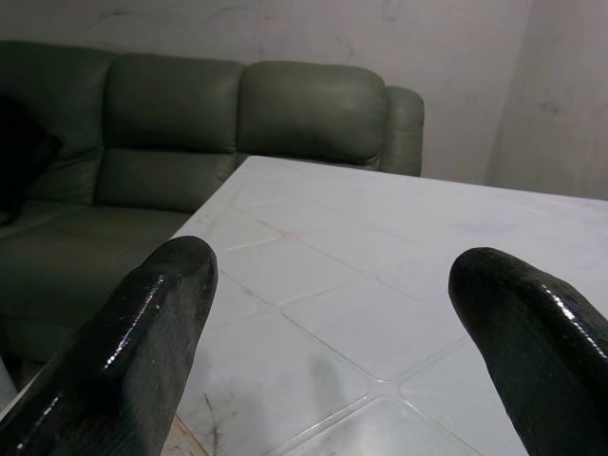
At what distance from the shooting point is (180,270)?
79 millimetres

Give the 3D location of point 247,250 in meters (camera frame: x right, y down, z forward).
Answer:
(-0.064, 0.027, 0.413)

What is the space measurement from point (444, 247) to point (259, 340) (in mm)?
294

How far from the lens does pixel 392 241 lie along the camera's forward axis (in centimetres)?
47.9

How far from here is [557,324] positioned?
65mm

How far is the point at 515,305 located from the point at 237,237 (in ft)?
1.258

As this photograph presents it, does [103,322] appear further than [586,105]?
No

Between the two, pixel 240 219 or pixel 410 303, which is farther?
pixel 240 219

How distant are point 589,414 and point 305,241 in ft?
1.297

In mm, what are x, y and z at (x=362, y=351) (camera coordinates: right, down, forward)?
(40, 92, 280)

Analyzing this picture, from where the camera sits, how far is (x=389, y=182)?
0.828 m

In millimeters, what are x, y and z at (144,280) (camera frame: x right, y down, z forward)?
(-31, 11, 73)

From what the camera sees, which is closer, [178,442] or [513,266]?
[513,266]

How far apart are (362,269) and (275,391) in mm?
193

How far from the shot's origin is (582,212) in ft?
2.493

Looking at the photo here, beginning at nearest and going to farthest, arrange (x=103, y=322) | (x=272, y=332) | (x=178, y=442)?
1. (x=103, y=322)
2. (x=178, y=442)
3. (x=272, y=332)

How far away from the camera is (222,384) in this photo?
0.768 ft

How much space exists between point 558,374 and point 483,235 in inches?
20.24

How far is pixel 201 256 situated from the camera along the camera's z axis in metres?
0.090

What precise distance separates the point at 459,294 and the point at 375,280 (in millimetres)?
288

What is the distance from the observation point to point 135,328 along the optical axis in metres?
0.062

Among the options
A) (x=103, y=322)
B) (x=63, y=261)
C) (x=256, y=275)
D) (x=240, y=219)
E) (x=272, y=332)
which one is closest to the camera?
(x=103, y=322)

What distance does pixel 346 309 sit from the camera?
12.90 inches
